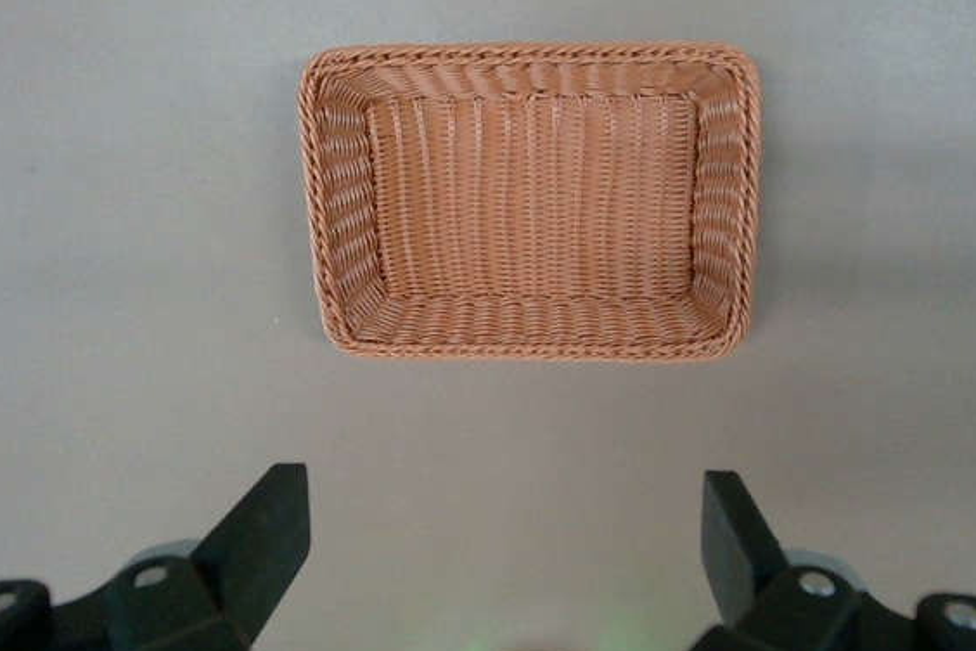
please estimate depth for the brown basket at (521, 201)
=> 57.6 centimetres.
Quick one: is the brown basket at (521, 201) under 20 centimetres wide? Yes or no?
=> No.
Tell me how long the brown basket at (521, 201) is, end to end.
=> 34.5 centimetres.
